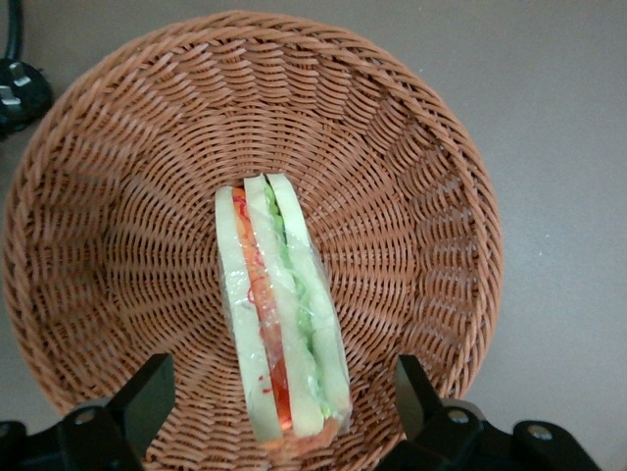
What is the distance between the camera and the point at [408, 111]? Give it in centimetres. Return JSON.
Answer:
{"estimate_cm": 21.5}
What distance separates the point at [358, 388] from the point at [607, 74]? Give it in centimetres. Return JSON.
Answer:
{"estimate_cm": 28.4}
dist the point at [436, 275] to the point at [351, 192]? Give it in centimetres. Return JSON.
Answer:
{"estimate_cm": 7.9}
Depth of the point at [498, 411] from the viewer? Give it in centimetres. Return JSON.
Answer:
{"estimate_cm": 29.4}
